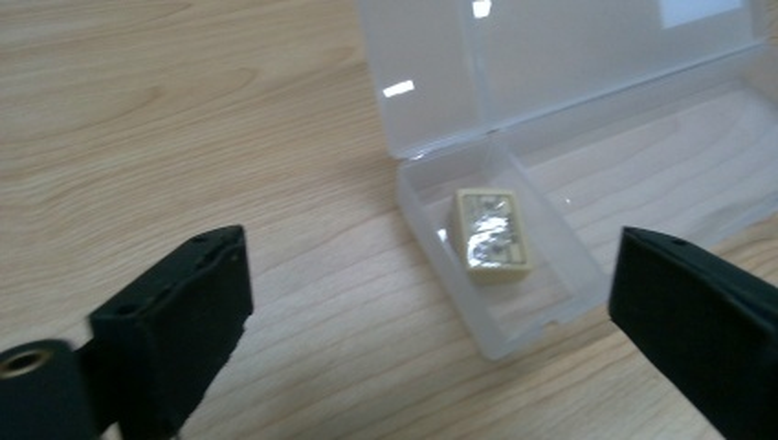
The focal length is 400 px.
**Question:** Find the distance between the box @ (589, 105) and the camera. Tell me briefly.
**Answer:** About 0.175 m.

**Question:** Give me the range from the camera to the small cream eraser @ (487, 233). Tell me briefly.
**Answer:** Estimated at 0.142 m.

**Question:** Let's figure out how wide the small cream eraser @ (487, 233) is. Tell me briefly.
**Answer:** That'd be about 0.025 m.

**Question:** From end to end, how long is the small cream eraser @ (487, 233)? Tell me briefly.
**Answer:** Probably 0.035 m.

